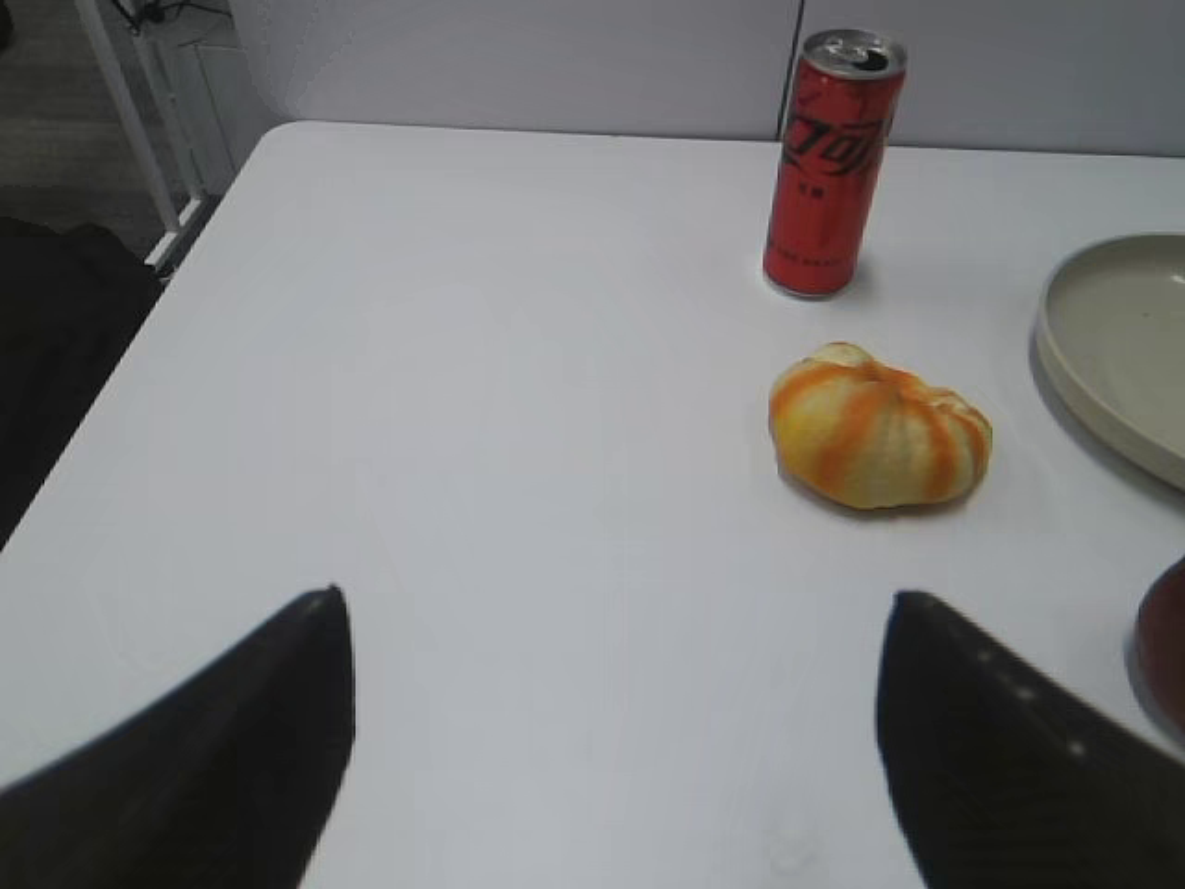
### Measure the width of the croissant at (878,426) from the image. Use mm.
99 millimetres.

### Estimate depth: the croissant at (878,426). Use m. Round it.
0.40 metres.

